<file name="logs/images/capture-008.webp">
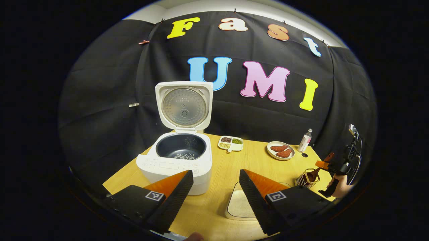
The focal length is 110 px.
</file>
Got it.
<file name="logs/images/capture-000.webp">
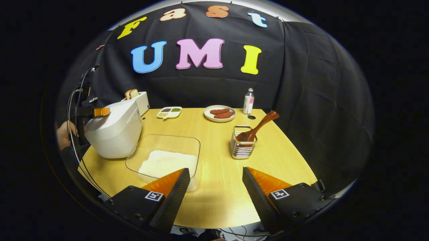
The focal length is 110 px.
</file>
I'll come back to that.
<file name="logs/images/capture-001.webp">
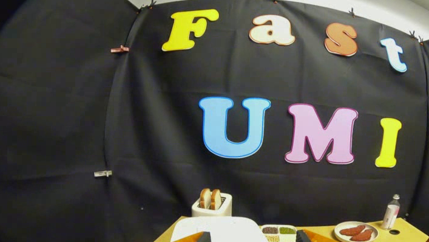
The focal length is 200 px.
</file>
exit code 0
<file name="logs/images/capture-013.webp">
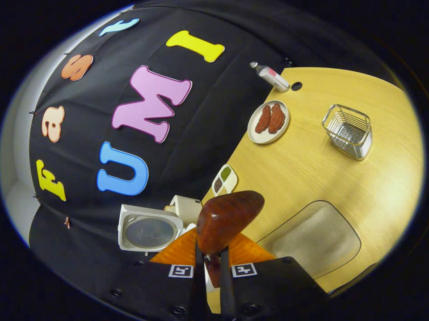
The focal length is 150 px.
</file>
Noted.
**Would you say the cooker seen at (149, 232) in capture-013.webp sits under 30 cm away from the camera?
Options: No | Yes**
No

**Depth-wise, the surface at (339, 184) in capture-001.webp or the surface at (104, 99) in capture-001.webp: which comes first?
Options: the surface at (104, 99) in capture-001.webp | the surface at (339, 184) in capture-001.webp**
the surface at (339, 184) in capture-001.webp

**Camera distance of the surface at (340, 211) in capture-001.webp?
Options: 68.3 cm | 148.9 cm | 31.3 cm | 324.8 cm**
68.3 cm

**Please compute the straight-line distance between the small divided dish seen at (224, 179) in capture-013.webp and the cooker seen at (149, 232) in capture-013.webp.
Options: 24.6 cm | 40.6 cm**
40.6 cm

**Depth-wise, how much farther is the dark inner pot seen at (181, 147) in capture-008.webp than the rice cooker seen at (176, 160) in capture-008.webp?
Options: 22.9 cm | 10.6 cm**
22.9 cm

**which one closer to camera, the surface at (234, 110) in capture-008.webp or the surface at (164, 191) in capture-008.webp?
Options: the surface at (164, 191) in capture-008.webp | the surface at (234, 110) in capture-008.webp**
the surface at (164, 191) in capture-008.webp

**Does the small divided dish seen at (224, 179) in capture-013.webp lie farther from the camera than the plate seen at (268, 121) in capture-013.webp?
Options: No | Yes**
Yes

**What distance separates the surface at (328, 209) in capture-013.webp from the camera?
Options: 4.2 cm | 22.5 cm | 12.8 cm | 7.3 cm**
22.5 cm

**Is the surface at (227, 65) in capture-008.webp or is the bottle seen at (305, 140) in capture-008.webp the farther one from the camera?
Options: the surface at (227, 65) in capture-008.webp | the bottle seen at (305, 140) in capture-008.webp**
the surface at (227, 65) in capture-008.webp

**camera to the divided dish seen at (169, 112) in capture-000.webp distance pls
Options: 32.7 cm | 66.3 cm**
66.3 cm

